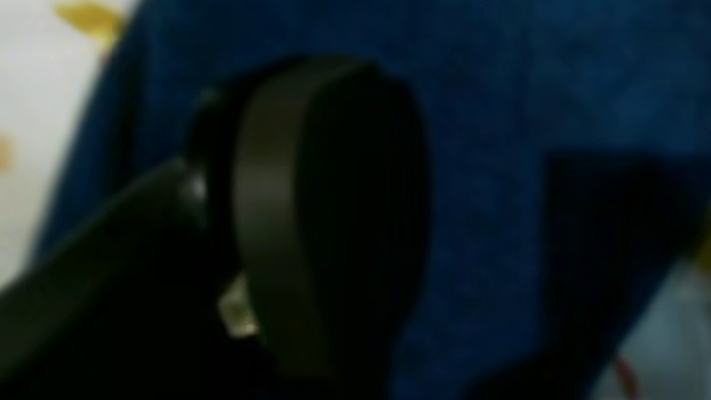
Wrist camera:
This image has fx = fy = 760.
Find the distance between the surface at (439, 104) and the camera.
10.3 cm

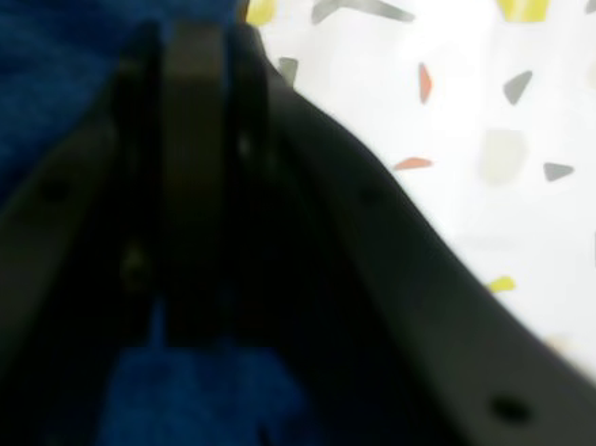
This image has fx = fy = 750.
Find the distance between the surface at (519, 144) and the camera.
17.1 cm

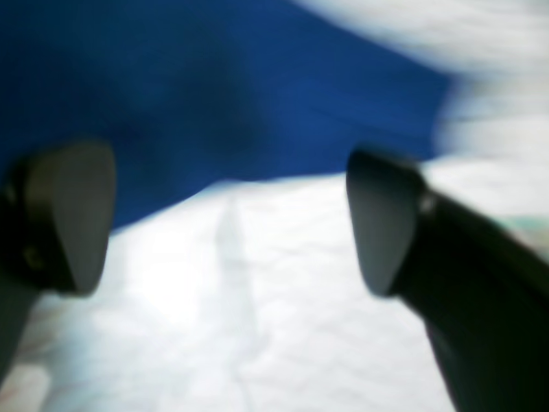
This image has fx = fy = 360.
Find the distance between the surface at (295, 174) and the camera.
23.8 cm

